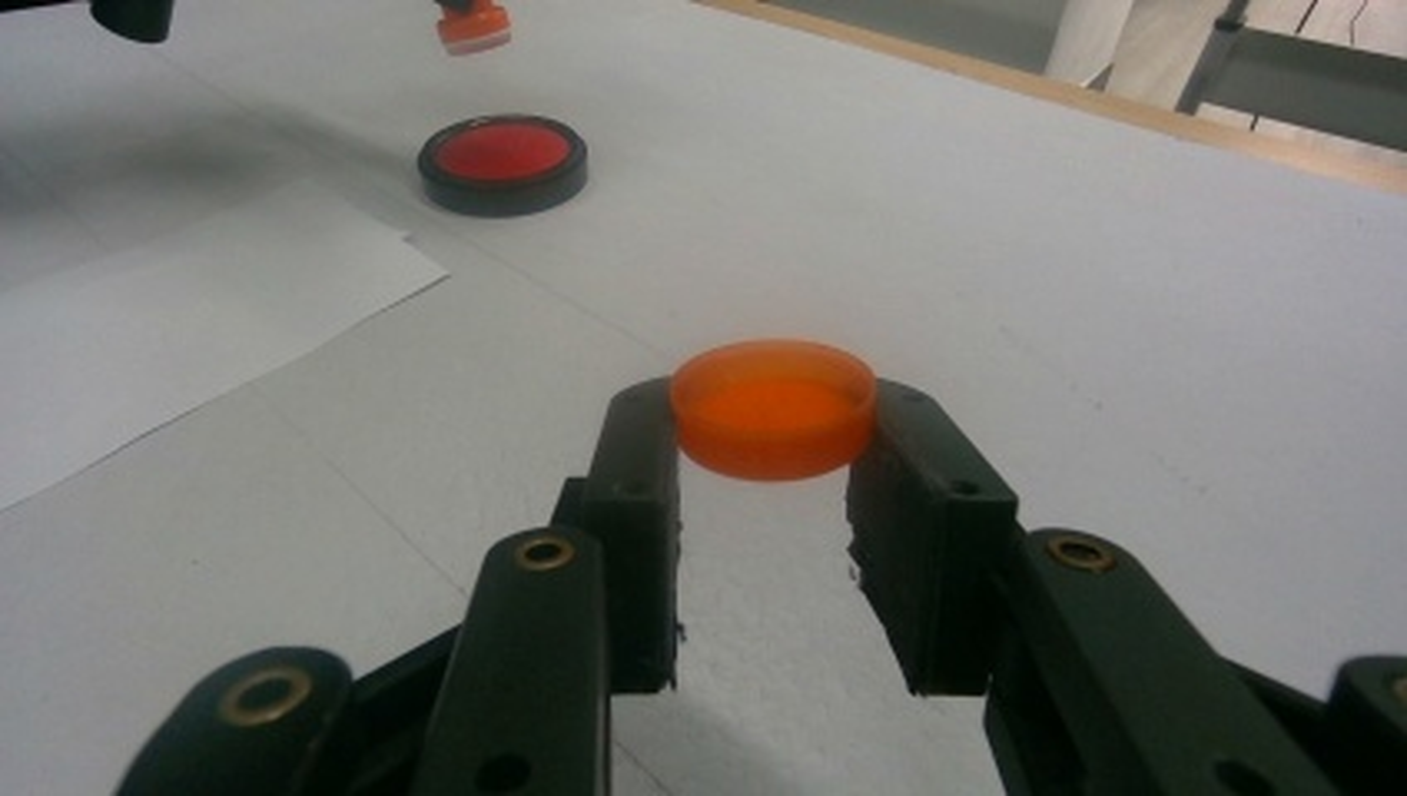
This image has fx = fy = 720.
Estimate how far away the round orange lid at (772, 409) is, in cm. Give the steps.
Actual size: about 2.6 cm
Endpoints: (675, 409), (874, 409)
Apparent size = 874 - 675 = 199 px
Depth = focal length * actual size / apparent size = 720 * 2.6 / 199 = 9.4 cm
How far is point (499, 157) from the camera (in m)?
0.30
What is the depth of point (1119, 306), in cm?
25.0
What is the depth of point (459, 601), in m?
0.16
